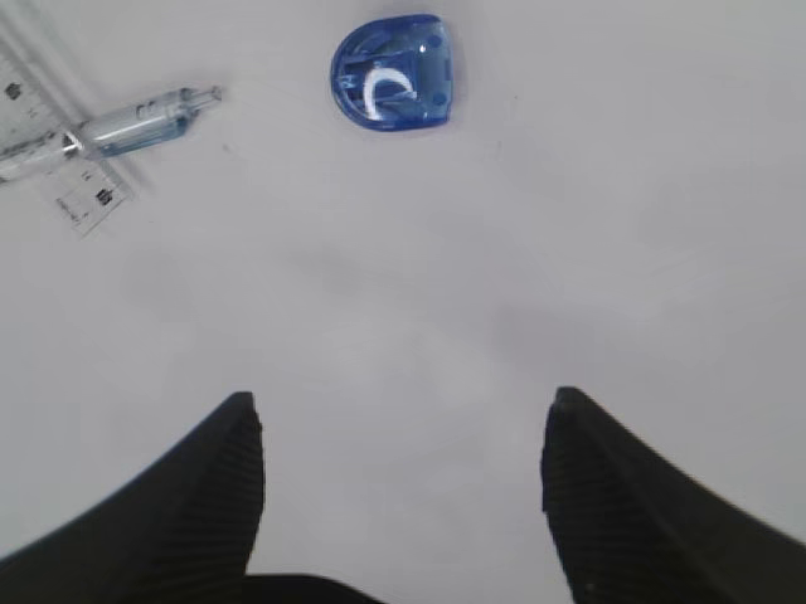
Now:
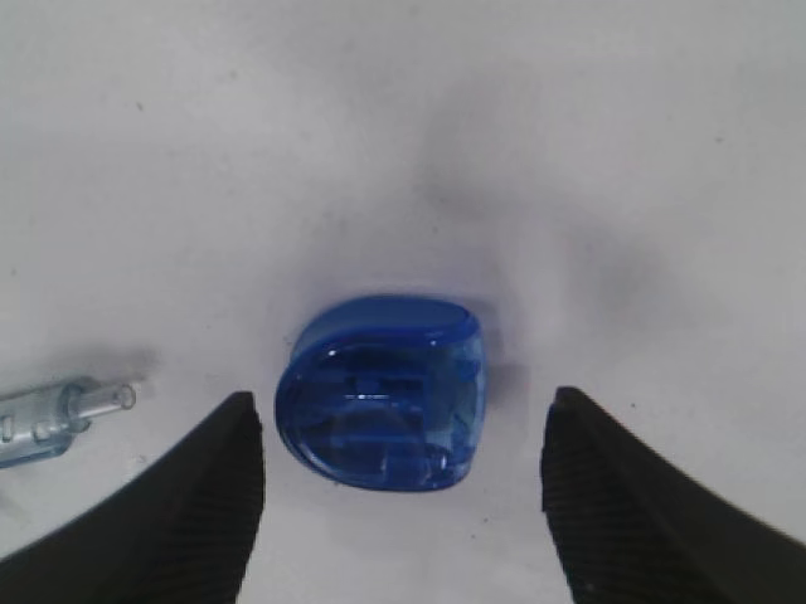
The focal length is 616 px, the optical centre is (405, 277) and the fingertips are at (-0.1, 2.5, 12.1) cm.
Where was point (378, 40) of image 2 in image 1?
out of view
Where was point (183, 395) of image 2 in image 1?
[259, 99]
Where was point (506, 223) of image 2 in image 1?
out of view
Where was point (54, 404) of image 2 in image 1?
[178, 94]
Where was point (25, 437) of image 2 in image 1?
[160, 114]
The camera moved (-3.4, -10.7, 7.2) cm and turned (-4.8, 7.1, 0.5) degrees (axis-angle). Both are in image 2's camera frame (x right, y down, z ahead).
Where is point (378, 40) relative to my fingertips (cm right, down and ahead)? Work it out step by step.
Match in image 1: out of view, so can't triangulate
Estimated depth ~ 11.1 cm
Right of the camera = (x - centre x) * depth / focal length = (378 - 405) * 11.1 / 616 = -0.5 cm
Down from the camera = (y - centre y) * depth / focal length = (40 - 277) * 11.1 / 616 = -4.3 cm
From the fingertips = (right, down, depth) - fingertips = (-0.5, -4.3, 11.1) - (-0.1, 2.5, 12.1) = (-0.4, -6.8, -1.0) cm
Would closing now pinch that exact spot? no
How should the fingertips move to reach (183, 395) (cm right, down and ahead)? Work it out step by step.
Match in image 1: (259, 99)
Lens distortion: small
With the camera's turn undone = (259, 99) rotated by (4.8, -7.1, -0.5) degrees = (168, 35)
Parallax in y = 35 - 395 = -360 px
Pixels from centre = 35 - 277 = -242 px
Depth = (focal length * move down - pixels from centre * move ahead) / parallax = (616 * (-10.7) - (-242) * 7.2) / (-360) = (-6591.2 - (-1742.4)) / (-360) = -4848.8 / (-360) = 13.5 cm
Right of the camera = (x - centre x) * depth / focal length = (183 - 405) * 13.5 / 616 = -4.9 cm
Down from the camera = (y - centre y) * depth / focal length = (395 - 277) * 13.5 / 616 = 2.6 cm
From the fingertips = (right, down, depth) - fingertips = (-4.9, 2.6, 13.5) - (-0.1, 2.5, 12.1) = (-4.8, 0.1, 1.4) cm
Would closing now pinch that exact spot? maybe
